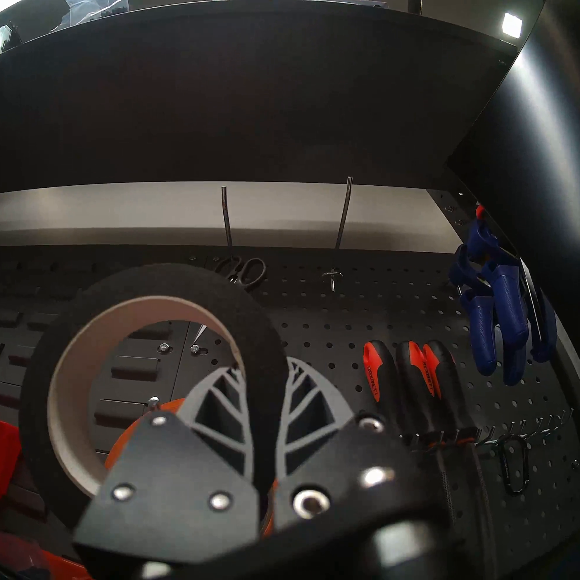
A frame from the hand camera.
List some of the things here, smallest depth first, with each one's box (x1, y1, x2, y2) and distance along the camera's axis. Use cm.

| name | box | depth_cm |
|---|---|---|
| blue clamp | [503, 340, 527, 386] | 24.1 |
| blue clamp | [481, 260, 529, 349] | 24.3 |
| red black screwdriver | [422, 340, 496, 579] | 26.7 |
| blue clamp | [460, 289, 497, 376] | 27.8 |
| blue clamp | [467, 219, 519, 266] | 27.9 |
| blue clamp | [448, 244, 493, 296] | 31.5 |
| black scissors | [190, 187, 267, 355] | 31.8 |

